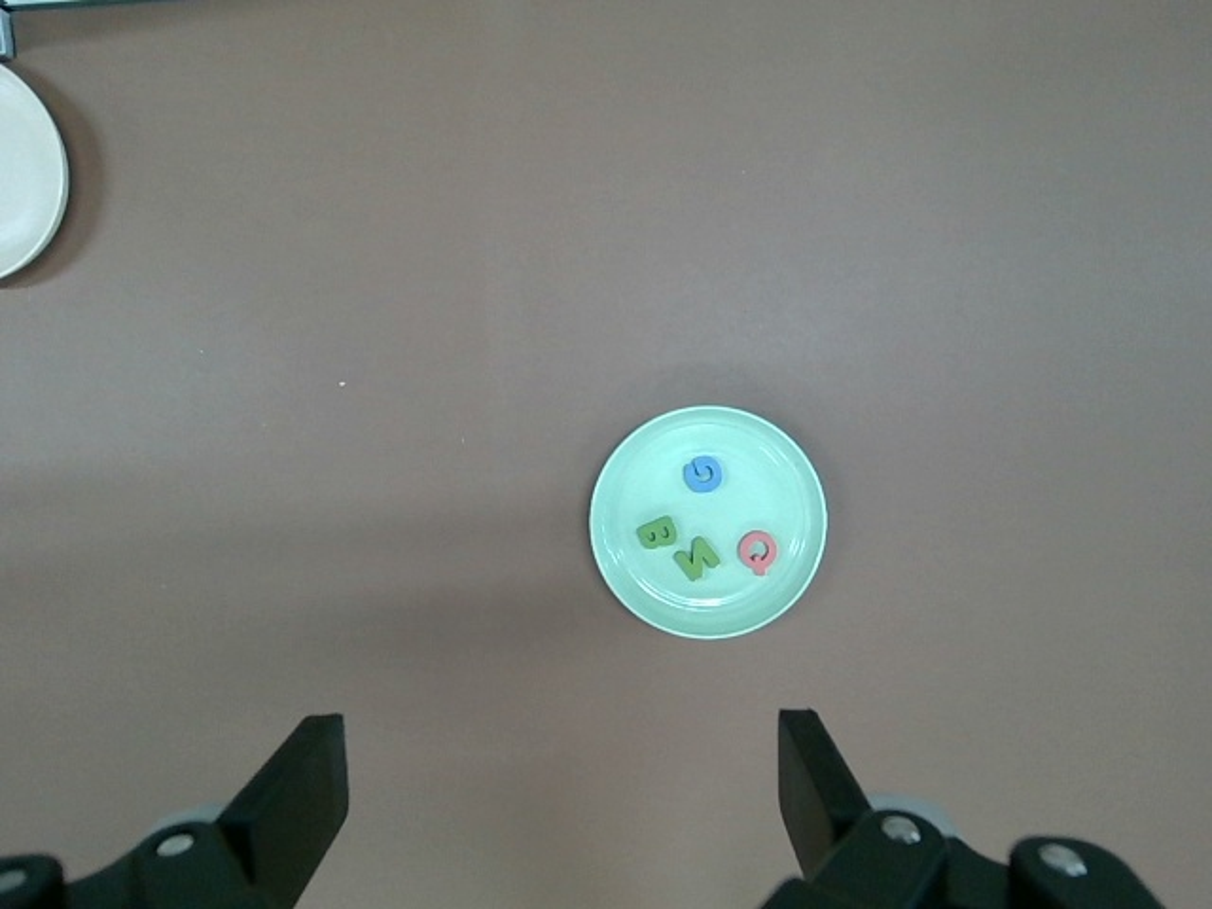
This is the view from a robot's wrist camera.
I'm curious how wide the plate at x=709, y=519 is. Measure in inches. Answer in a sentence. Answer: It's about 7.8 in across.
Find the distance between the plate at x=709, y=519 and the camera. Measure in inches. Tell me briefly. Answer: 25.0 in or so.
